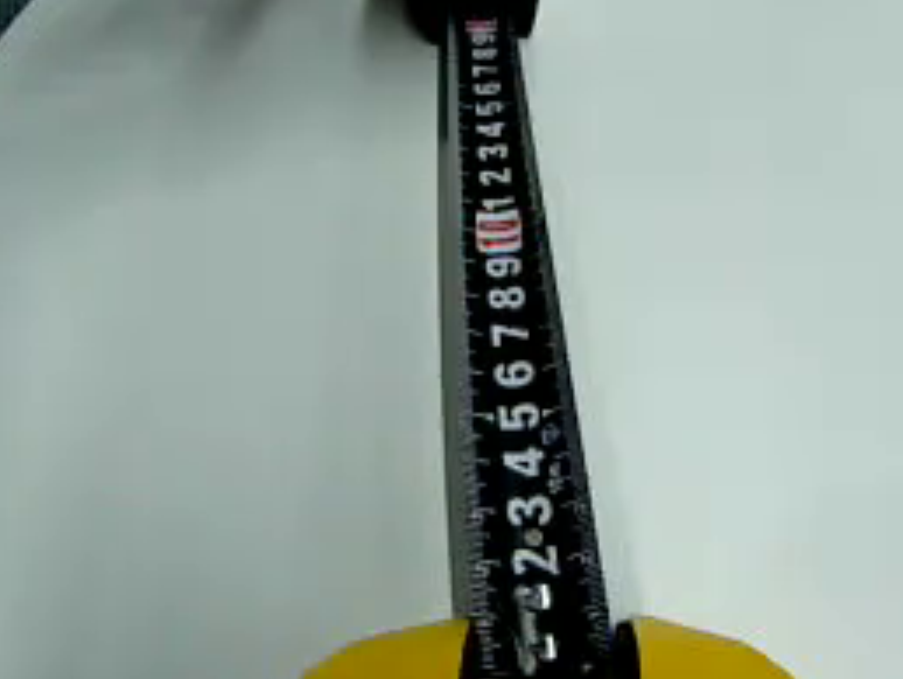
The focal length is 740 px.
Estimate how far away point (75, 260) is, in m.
0.187
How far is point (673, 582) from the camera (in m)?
0.135
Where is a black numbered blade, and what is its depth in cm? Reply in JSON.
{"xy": [530, 575], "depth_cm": 11.8}
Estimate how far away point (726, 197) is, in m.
0.205
